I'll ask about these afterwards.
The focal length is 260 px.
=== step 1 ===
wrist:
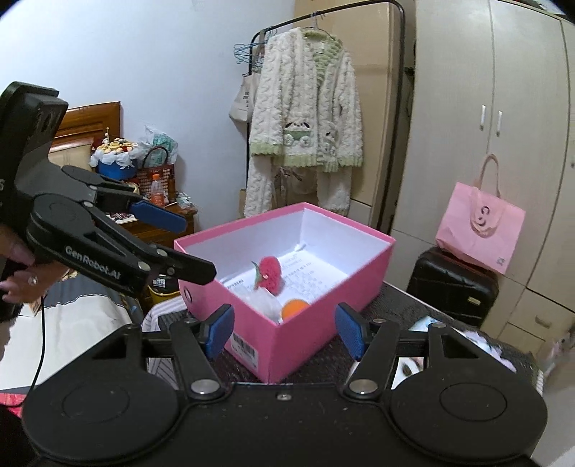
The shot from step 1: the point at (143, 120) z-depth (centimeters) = 116.3
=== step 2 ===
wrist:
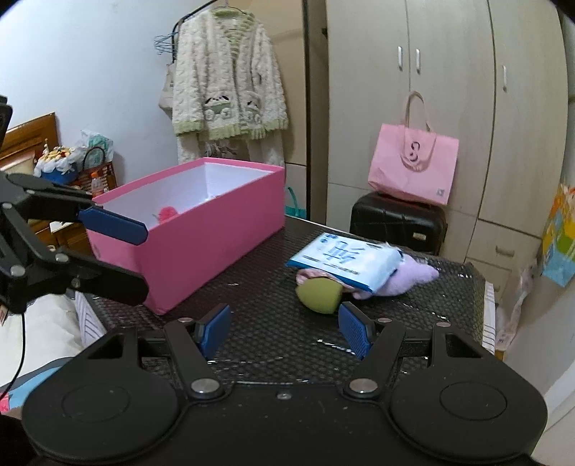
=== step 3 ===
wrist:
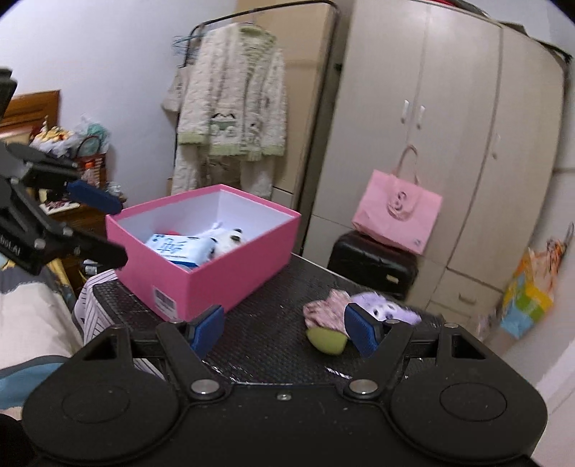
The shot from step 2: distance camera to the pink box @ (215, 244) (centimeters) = 34.3
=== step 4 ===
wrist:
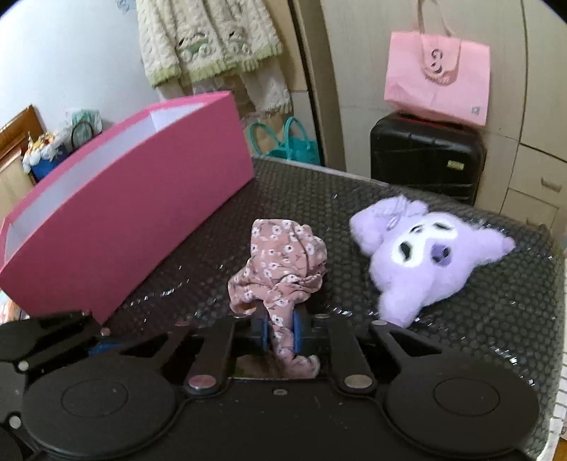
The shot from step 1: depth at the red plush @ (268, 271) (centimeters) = 42.1
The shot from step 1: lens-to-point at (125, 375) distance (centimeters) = 5.4
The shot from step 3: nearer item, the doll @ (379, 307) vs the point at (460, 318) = doll @ (379, 307)
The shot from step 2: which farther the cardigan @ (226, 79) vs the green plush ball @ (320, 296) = cardigan
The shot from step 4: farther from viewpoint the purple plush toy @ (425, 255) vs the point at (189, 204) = point at (189, 204)
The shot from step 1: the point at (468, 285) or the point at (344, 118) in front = point at (468, 285)
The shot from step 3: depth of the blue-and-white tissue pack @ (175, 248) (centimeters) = 41.3
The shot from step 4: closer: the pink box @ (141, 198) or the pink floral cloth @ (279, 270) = pink floral cloth
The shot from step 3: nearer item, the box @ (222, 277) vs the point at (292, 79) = box @ (222, 277)
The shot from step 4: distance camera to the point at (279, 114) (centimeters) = 114.0
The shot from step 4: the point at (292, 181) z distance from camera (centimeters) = 29.1
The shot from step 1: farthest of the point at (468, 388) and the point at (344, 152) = point at (344, 152)
